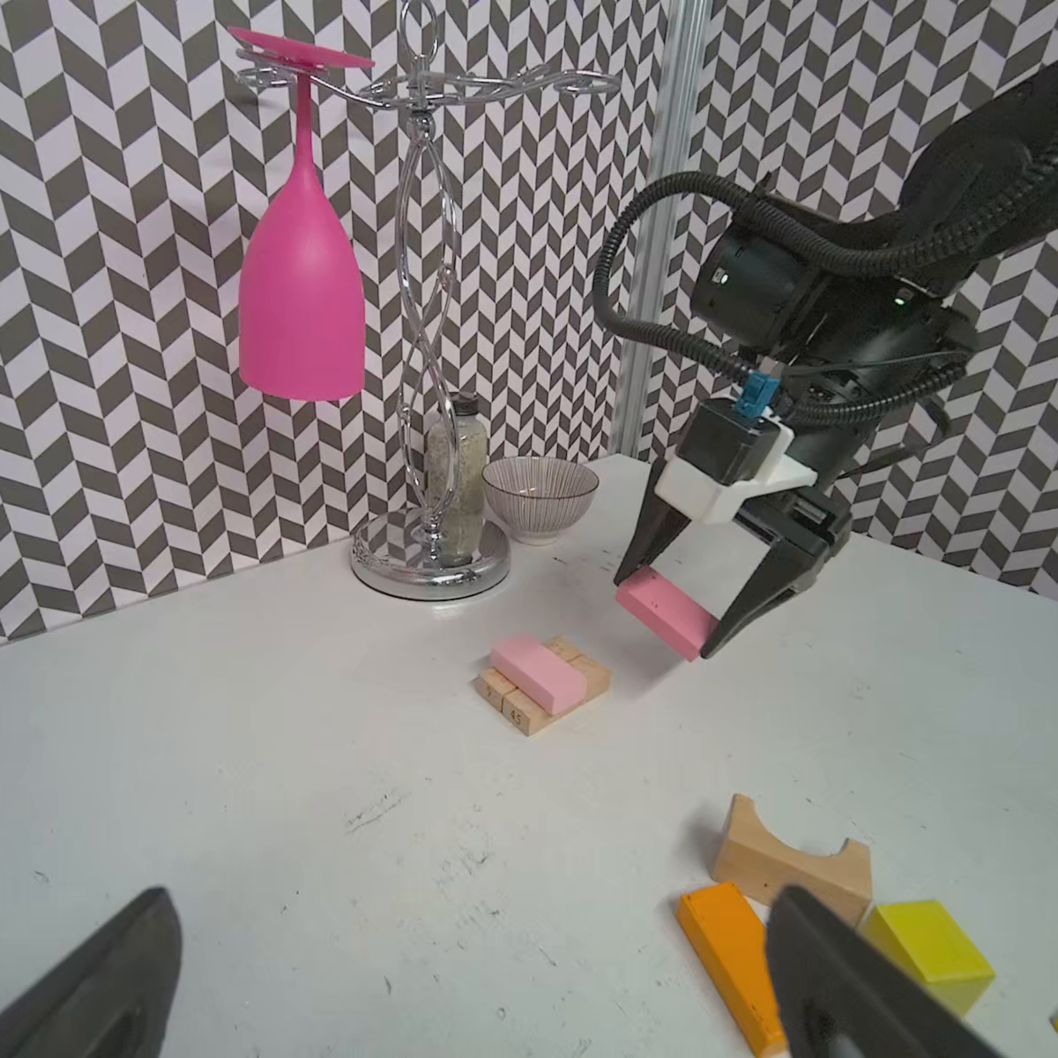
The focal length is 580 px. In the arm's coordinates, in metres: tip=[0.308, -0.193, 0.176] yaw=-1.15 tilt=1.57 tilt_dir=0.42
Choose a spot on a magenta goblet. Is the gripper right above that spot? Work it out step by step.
Magenta goblet: at (301, 285)
Going straight down, the gripper lands: below the image
Offset right in the image ≈ -0.092 m
Offset up in the image ≈ 0.337 m
Image right, in the arm's axes = (cos(yaw), sin(yaw)) = (cos(-1.15), sin(-1.15)) = (0.408, -0.913)
Image up, in the arm's axes = (-sin(yaw), cos(yaw)) = (0.913, 0.408)
Move = offset right × image right + offset up × image up = -0.092 × (0.408, -0.913) + 0.337 × (0.913, 0.408) = (0.270, 0.221) m
Target = tip + move = (0.308, -0.193) + (0.270, 0.221) = (0.578, 0.028) m
Length of the move = √(0.270² + 0.221²) = 0.349 m
Lined up (within 0.02 m)? 0.349 ≥ 0.02, so no
